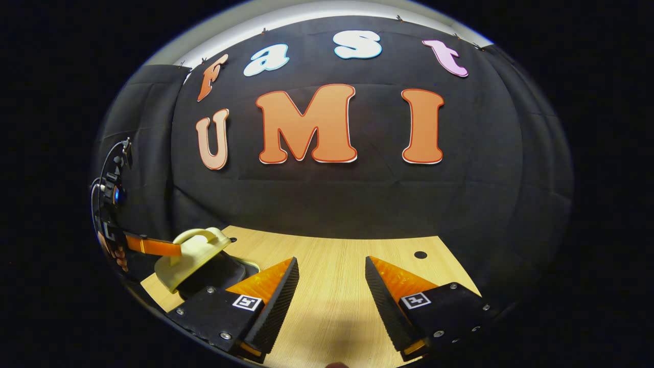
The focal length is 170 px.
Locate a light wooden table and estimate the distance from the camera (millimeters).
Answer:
(332, 266), 549 millimeters

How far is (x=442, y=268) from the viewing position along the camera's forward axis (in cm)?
45.9

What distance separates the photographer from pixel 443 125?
16.53 inches

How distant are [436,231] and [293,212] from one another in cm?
62.1

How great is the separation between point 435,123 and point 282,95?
0.526 meters

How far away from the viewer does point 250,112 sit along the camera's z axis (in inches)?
19.98

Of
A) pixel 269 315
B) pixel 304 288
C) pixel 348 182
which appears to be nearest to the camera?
pixel 269 315

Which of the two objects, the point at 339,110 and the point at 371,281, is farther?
the point at 339,110

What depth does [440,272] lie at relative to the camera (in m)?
0.442

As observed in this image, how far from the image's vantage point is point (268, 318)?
63 millimetres

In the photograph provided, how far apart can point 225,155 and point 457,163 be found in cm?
91.7

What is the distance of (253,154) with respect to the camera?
22.65 inches

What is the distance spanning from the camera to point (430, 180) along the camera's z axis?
0.520 metres

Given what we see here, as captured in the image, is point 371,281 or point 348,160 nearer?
point 371,281

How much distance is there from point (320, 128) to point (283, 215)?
0.408 metres

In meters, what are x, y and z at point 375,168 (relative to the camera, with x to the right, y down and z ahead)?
(0.165, -0.118, 0.535)

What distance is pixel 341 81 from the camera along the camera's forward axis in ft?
1.349

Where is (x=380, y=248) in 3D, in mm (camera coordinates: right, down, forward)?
(219, 220, 625)
